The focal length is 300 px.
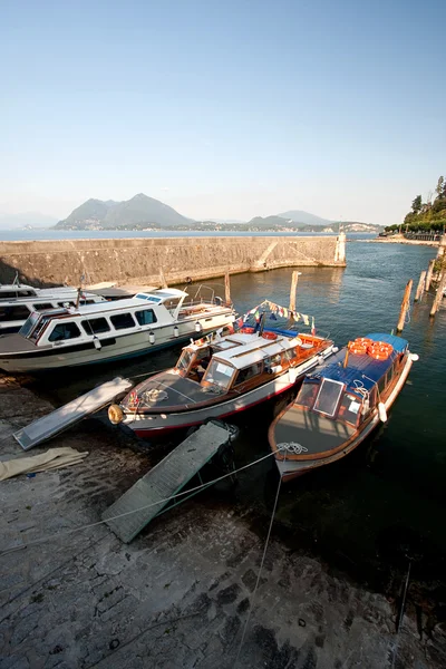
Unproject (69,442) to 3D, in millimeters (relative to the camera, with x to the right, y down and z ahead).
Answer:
(-5019, 3523, 9914)

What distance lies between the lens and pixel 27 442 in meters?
9.22

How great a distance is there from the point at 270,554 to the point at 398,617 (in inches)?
96.0

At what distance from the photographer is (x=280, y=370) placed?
13.1m

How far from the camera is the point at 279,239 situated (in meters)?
50.9

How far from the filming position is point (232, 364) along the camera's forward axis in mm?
11398

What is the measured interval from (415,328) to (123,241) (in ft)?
96.5

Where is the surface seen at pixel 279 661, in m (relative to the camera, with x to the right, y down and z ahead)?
(0.87, 5.05, 4.68)

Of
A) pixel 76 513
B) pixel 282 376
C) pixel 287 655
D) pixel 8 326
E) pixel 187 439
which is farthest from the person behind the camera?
pixel 8 326

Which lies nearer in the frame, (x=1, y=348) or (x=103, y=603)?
(x=103, y=603)

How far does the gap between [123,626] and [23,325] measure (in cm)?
1458

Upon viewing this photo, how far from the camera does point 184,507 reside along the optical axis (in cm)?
762

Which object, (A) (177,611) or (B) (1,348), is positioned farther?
(B) (1,348)

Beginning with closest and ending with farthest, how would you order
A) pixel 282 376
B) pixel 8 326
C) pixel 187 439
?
pixel 187 439
pixel 282 376
pixel 8 326

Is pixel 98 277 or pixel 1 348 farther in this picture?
pixel 98 277

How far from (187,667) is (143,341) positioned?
1428 cm

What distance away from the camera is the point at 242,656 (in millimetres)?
4719

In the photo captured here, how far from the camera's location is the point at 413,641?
16.9ft

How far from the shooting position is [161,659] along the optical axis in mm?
4590

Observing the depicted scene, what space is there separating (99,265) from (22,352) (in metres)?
20.3

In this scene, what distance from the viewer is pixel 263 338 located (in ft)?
46.3

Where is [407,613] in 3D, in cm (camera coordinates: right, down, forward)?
(340, 514, 557)

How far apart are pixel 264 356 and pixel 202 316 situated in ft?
27.8
